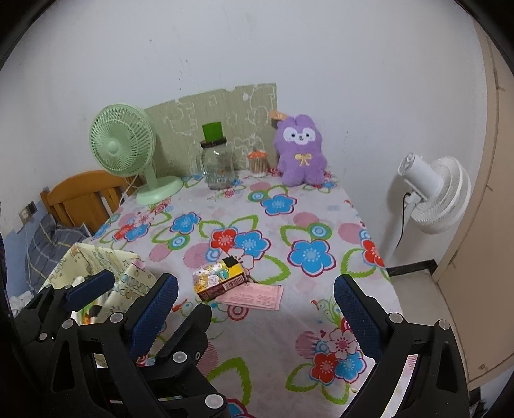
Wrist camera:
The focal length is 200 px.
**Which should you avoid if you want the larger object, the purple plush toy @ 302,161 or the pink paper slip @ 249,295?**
The pink paper slip

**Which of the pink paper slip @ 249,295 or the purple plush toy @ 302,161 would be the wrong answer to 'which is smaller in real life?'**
The purple plush toy

